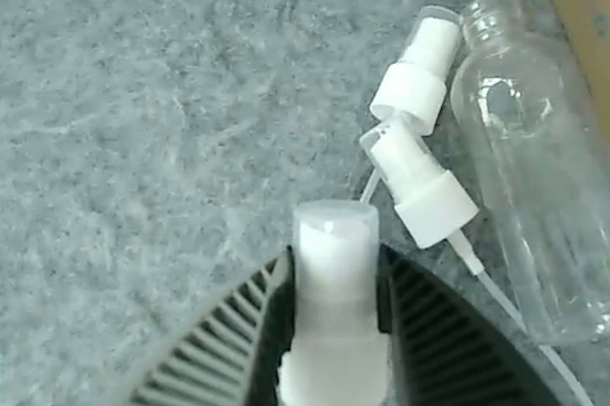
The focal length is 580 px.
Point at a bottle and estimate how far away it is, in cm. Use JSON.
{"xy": [583, 277], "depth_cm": 19.5}
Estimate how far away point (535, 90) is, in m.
0.22
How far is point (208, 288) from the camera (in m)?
0.20
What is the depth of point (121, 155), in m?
0.22
